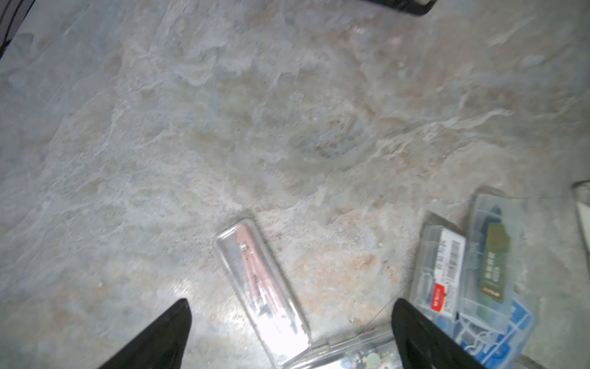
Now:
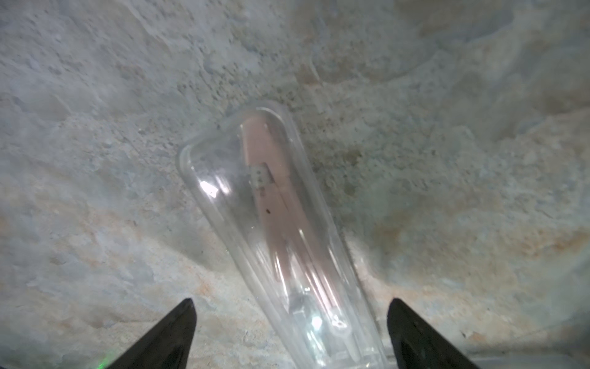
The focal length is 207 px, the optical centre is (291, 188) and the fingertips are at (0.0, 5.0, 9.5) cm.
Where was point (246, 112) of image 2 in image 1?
[237, 223]
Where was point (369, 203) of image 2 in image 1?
[288, 254]
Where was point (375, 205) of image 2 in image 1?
[291, 254]
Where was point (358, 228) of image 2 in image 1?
[286, 266]
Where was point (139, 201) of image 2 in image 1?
[185, 267]
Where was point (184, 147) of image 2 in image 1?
[212, 239]
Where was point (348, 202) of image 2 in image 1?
[280, 255]
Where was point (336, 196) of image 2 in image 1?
[275, 252]
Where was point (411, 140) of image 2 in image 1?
[298, 227]
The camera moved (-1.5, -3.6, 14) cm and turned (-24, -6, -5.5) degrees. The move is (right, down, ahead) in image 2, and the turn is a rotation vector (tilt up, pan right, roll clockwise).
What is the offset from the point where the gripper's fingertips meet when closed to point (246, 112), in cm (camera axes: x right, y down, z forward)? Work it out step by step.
Same point in image 1: (237, 223)
Lens distortion: small, but non-square pixels can throw off triangulation
Estimated depth: about 8.3 cm
Right of the camera: about -1.8 cm
Down from the camera: about -2.9 cm
Offset = (right, down, depth) - fingertips = (-1.8, -2.9, 8.3) - (0.0, 5.0, 9.5) = (-1.8, -7.9, -1.2) cm
Between the fingers? no
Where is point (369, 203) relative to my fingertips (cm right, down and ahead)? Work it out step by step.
Same point in image 1: (288, 254)
Lens distortion: small
With the camera's turn undone = (288, 254) rotated by (24, 6, 5.5) degrees = (308, 166)
Disparity in x = 308 - 369 = -61 px
Pixels from centre = 308 - 291 = 17 px
Depth = (focal length * move right - pixels from centre * move ahead) / disparity = (207 * (-1.5) - 17 * 14) / (-61) = (-310.5 - 238) / (-61) = -548.5 / (-61) = 9.0 cm
Right of the camera = (x - centre x) * depth / focal length = (369 - 291) * 9.0 / 207 = 3.4 cm
Down from the camera = (y - centre y) * depth / focal length = (203 - 188) * 9.0 / 207 = 0.7 cm
Offset = (right, down, depth) - fingertips = (3.4, 0.7, 9.0) - (0.0, 5.0, 9.5) = (3.4, -4.3, -0.5) cm
Between the fingers? no
